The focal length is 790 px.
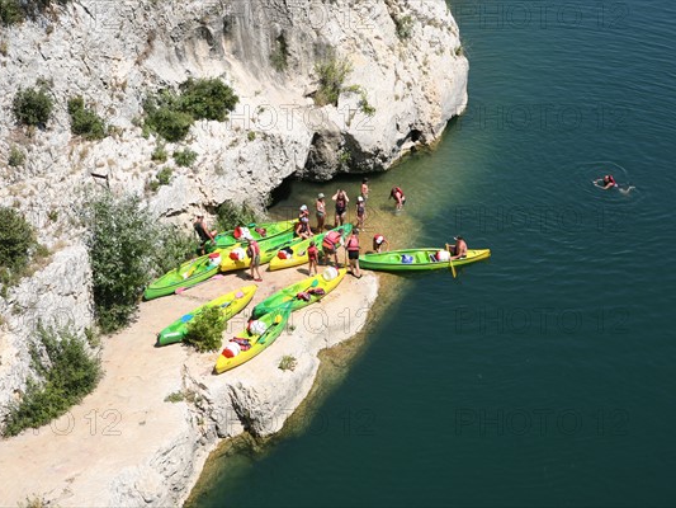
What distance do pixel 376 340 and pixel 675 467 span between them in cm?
1163

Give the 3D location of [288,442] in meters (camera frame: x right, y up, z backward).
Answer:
(-1.73, -6.59, -27.65)

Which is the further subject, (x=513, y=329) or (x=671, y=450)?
(x=513, y=329)

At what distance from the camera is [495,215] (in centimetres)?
3828

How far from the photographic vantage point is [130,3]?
33.2m

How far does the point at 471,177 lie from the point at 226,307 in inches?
633

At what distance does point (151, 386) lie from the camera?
2767cm

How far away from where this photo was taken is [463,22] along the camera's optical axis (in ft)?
181

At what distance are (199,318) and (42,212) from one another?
7066 mm

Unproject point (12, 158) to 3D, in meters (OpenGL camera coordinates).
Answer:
(-12.24, 3.60, -29.52)

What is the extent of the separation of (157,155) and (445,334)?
1408cm

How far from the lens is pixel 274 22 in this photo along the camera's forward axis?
37.6m

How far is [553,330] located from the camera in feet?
104

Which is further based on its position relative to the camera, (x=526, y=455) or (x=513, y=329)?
(x=513, y=329)

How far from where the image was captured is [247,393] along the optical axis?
27.5 metres

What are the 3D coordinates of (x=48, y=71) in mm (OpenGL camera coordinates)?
(-11444, 7202, -31126)

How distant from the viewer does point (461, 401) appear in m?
28.8

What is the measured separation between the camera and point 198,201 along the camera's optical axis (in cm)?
3444

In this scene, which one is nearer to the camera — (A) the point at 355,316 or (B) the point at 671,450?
(B) the point at 671,450

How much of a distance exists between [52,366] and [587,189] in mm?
26331

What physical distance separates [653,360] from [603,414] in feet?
12.1
